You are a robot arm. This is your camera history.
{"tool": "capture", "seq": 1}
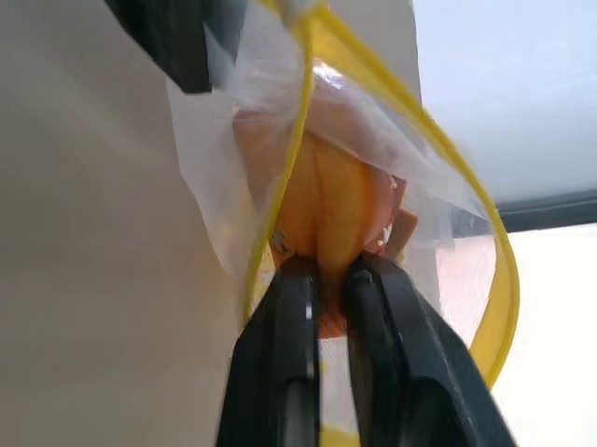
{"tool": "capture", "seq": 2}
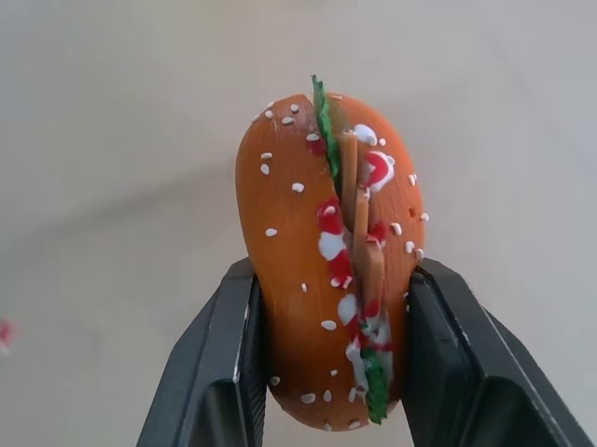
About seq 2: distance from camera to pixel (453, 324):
6.2 cm.
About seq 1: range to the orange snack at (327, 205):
8.3 cm.
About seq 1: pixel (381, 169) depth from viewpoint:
8.7 cm.
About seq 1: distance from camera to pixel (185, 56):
7.6 cm.
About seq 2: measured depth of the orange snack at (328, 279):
6.6 cm.
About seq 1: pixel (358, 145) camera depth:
8.5 cm.
